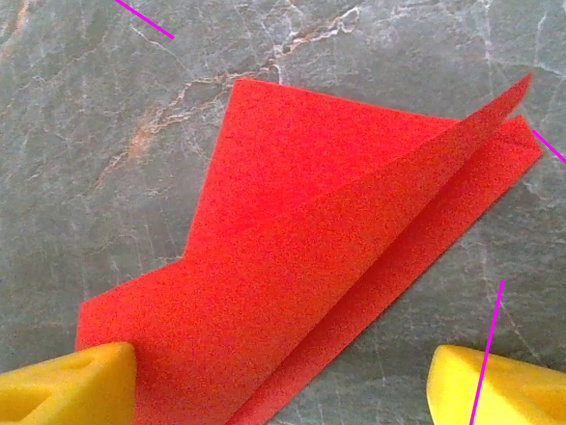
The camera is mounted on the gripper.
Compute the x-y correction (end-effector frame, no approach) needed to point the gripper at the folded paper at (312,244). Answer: 6 millimetres right and 26 millimetres up
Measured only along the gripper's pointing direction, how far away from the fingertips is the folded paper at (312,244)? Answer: about 9 millimetres
